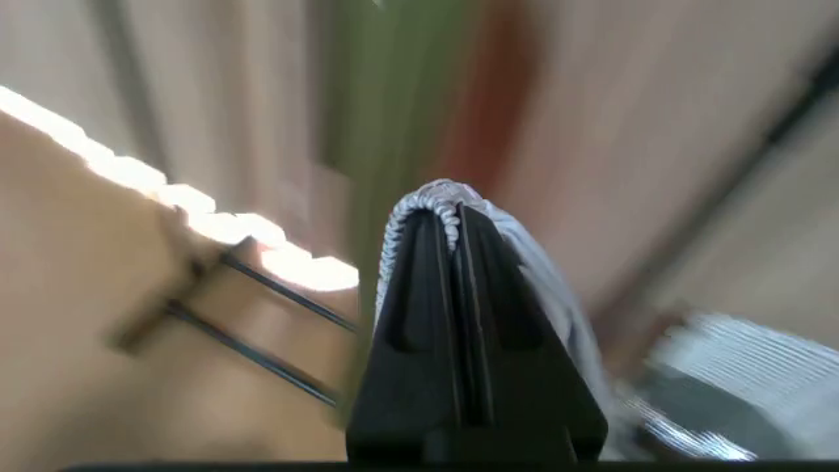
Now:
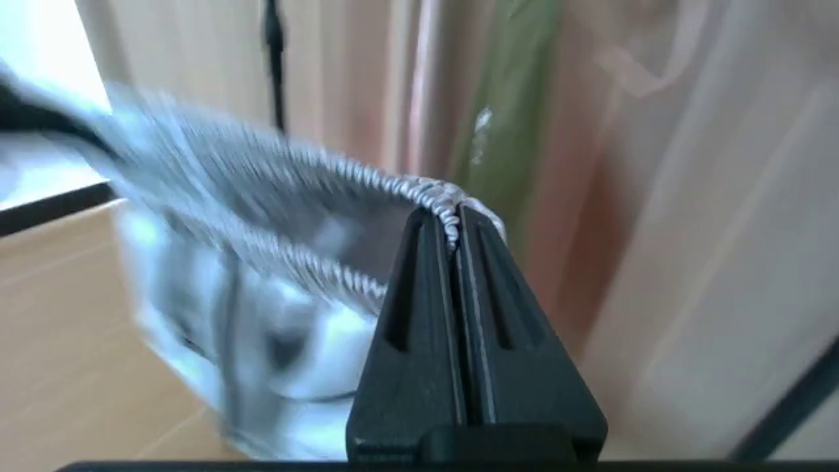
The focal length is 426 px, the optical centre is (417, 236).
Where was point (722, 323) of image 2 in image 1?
[627, 175]
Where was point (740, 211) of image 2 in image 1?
[656, 53]
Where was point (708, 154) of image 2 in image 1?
out of view
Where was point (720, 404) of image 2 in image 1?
[616, 253]
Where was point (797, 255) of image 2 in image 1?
[702, 98]
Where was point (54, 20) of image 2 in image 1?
out of view
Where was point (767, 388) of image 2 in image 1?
[657, 234]
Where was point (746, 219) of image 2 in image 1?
[661, 62]
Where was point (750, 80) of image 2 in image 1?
out of view
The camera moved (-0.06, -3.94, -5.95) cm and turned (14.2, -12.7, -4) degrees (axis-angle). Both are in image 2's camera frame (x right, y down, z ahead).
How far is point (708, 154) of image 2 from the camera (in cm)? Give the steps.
Match in image 1: out of view, so can't triangulate
Depth by eye ~ 47.5 cm
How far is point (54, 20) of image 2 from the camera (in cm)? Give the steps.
Match in image 1: out of view, so can't triangulate
Depth by eye ~ 110.1 cm
